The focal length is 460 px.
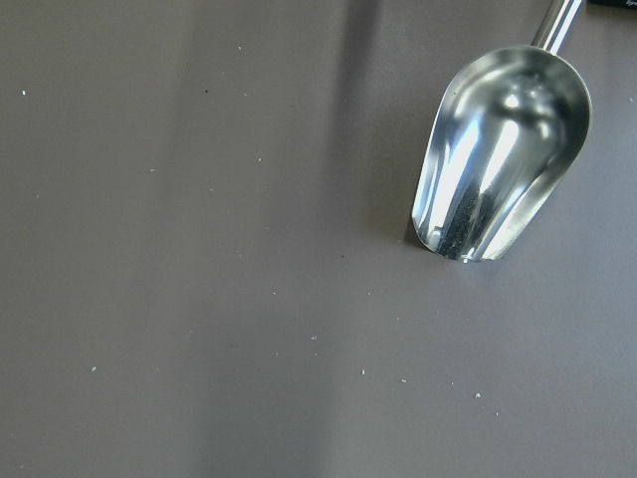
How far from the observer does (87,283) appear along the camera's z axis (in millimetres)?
348

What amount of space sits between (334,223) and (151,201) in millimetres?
141

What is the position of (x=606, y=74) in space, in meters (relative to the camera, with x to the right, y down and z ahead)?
(0.215, -0.122, 0.343)

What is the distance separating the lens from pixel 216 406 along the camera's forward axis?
331mm

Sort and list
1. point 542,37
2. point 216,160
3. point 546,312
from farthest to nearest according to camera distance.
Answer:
point 216,160 > point 546,312 > point 542,37

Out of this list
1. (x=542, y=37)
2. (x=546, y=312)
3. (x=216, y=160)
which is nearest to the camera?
(x=542, y=37)

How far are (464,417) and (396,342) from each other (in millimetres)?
69

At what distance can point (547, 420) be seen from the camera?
1.038 ft

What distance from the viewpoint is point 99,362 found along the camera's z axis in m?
0.340

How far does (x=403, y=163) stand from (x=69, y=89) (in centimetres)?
27.2

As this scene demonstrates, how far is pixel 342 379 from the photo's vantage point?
0.328m

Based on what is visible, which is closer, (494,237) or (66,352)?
(494,237)

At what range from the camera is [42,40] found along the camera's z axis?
1.230ft

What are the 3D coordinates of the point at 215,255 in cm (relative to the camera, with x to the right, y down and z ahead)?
(-7.8, 1.3, 34.5)

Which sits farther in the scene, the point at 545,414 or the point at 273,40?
the point at 273,40

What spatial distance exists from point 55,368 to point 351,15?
352 mm

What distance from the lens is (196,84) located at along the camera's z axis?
36.2cm

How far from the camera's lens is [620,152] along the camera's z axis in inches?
13.21

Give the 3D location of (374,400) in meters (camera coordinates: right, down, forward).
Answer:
(0.039, 0.115, 0.325)

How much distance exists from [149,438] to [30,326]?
125 millimetres

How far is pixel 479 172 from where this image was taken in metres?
0.306

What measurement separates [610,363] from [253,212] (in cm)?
27.5

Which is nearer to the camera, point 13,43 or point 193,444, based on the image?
point 193,444
